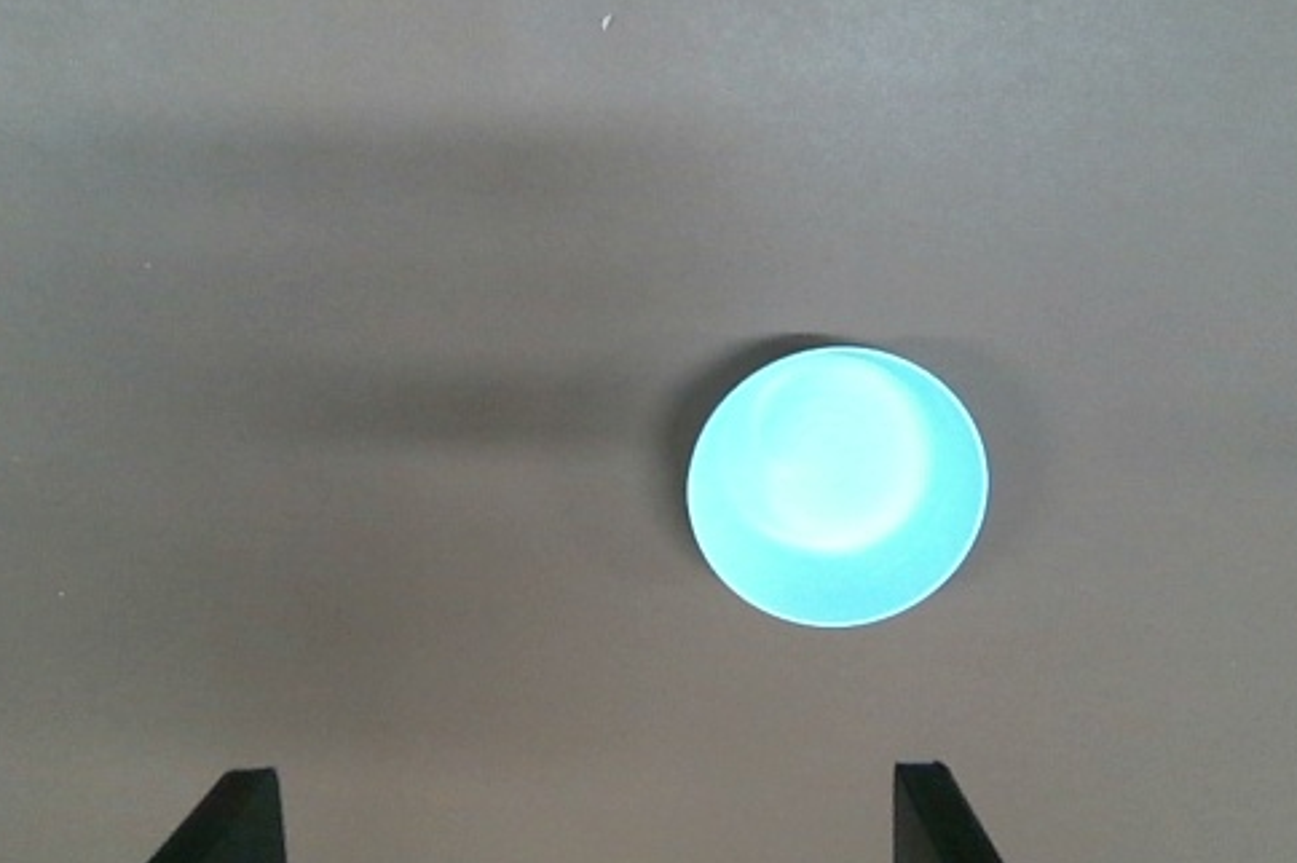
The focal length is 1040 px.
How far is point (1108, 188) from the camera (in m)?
0.420
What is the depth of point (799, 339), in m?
0.445
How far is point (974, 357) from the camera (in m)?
0.443
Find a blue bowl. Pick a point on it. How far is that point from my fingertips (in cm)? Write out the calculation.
Where the fingertips would meet: at (589, 783), depth: about 16.4 cm
Blue bowl: at (840, 481), depth: about 45.6 cm
Ahead = object depth - fingertip depth = 45.6 - 16.4 = 29.2 cm
Right of the fingertips: about 9.1 cm
Down from the fingertips: about -2.7 cm
Total distance = sqrt(ahead^2 + right^2 + down^2) = sqrt(29.2^2 + 9.1^2 + (-2.7)^2) = 30.7 cm
